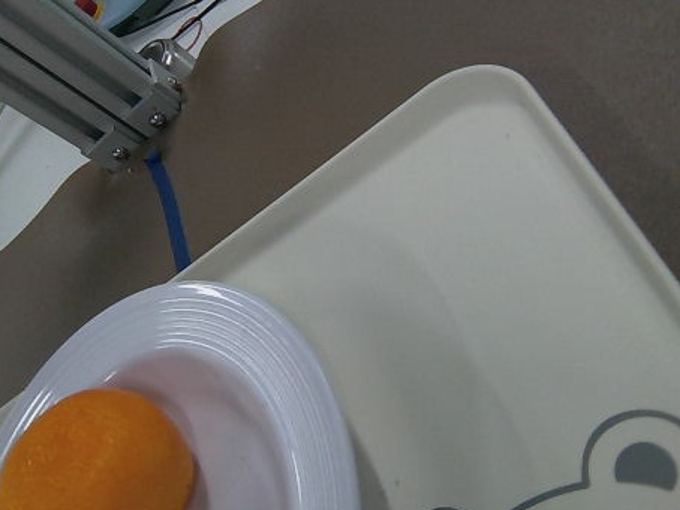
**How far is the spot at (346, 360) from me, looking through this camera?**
0.285 metres.

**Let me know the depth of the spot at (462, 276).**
Looks like 0.275 metres.

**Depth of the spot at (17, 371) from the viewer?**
0.387 metres.

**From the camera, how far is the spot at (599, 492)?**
Maybe 0.215 metres.

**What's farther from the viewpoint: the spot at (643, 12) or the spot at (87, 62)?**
The spot at (87, 62), it's more distant.

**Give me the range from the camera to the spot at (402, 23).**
It's 0.350 metres away.

